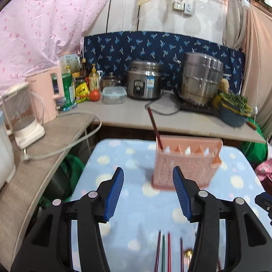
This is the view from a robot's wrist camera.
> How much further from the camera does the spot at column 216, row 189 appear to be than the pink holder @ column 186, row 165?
~4.5 centimetres
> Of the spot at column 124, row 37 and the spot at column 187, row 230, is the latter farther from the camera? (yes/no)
no
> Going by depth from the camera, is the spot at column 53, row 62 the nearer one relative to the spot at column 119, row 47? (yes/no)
yes
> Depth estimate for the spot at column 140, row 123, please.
~59.0 centimetres
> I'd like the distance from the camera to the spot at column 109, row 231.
~24.2 centimetres
